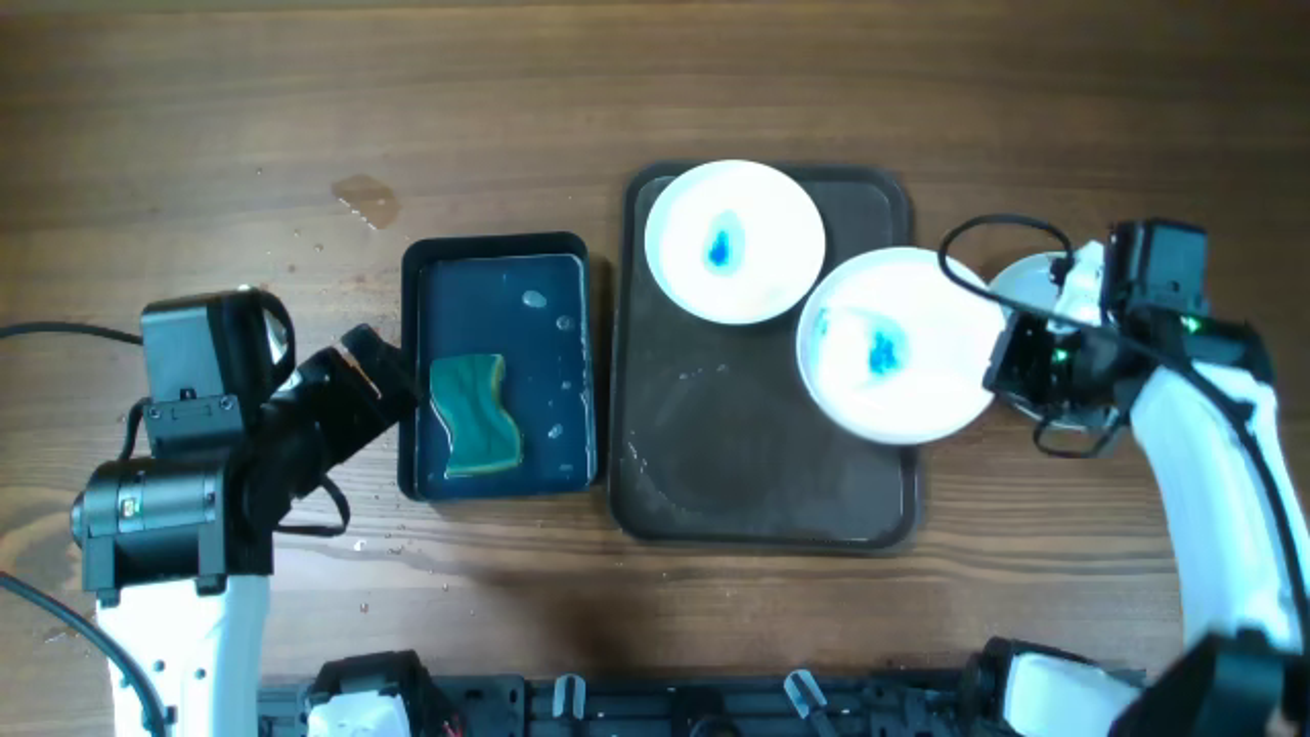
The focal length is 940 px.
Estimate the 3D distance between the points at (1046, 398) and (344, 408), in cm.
51.9
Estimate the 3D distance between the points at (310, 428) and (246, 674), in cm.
16.3
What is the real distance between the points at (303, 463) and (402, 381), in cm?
9.6
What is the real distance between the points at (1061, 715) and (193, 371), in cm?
55.7
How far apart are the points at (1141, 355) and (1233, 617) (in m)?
0.19
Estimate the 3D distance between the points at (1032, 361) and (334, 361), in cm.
52.0
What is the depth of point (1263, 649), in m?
0.41
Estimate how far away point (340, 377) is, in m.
0.60
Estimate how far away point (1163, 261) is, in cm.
62.4
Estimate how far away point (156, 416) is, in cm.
48.3
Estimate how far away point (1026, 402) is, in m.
0.74
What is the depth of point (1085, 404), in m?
0.69
